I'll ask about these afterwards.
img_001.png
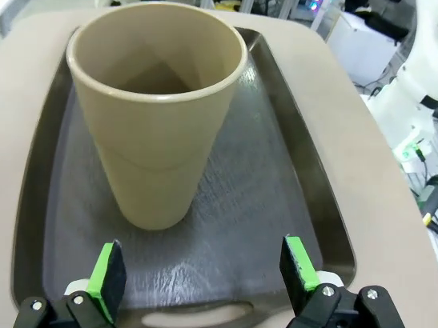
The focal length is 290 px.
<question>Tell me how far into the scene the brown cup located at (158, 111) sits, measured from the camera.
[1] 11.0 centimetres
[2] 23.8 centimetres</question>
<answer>[1]</answer>
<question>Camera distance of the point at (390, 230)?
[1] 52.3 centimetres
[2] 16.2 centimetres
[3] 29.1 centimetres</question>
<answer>[3]</answer>
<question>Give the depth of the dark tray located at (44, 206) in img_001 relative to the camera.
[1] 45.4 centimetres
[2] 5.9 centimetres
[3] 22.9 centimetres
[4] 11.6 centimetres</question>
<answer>[3]</answer>
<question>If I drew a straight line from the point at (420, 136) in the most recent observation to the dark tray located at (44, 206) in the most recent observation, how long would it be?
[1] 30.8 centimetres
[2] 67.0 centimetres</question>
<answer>[2]</answer>
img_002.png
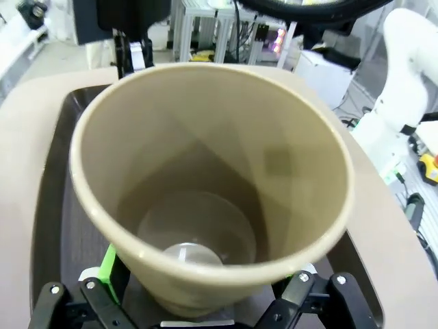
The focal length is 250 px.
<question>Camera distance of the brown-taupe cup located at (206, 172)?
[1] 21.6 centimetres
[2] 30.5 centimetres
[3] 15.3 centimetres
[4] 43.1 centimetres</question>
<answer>[3]</answer>
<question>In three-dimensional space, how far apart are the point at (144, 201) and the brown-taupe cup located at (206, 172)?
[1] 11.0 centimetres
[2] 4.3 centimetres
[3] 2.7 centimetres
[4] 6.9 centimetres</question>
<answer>[2]</answer>
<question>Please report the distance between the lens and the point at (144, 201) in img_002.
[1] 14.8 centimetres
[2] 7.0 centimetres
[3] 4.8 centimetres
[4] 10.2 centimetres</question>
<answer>[1]</answer>
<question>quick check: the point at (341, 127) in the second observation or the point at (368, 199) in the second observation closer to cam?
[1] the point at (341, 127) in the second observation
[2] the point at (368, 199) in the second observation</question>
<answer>[2]</answer>
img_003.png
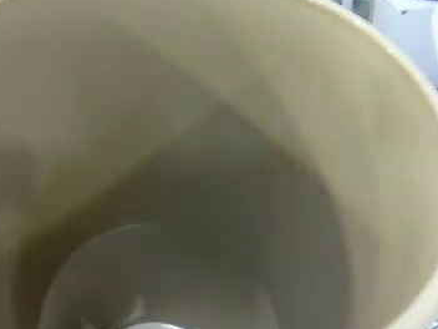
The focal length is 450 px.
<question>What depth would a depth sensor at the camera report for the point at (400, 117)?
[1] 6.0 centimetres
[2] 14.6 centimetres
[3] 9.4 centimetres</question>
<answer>[3]</answer>
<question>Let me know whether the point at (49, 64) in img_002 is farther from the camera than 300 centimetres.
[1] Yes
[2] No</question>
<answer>[2]</answer>
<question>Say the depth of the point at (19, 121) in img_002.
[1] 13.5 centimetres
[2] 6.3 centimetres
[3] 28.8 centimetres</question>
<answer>[3]</answer>
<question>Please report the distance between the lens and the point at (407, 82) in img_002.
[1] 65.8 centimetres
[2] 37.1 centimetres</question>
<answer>[2]</answer>
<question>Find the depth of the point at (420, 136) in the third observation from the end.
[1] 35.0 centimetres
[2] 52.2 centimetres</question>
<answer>[2]</answer>
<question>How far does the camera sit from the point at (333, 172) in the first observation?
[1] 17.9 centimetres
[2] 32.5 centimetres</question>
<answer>[2]</answer>
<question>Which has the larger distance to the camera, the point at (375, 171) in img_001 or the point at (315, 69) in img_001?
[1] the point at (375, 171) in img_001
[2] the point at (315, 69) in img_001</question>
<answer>[2]</answer>
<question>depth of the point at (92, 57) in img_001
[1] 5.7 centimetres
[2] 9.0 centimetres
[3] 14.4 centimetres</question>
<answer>[3]</answer>
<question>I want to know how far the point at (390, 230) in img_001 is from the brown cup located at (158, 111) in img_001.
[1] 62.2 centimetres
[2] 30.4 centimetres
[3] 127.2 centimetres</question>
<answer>[2]</answer>
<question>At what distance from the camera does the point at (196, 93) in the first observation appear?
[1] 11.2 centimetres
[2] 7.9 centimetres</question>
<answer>[1]</answer>
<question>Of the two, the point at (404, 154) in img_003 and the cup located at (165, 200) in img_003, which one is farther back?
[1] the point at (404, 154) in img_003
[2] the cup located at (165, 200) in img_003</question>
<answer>[2]</answer>
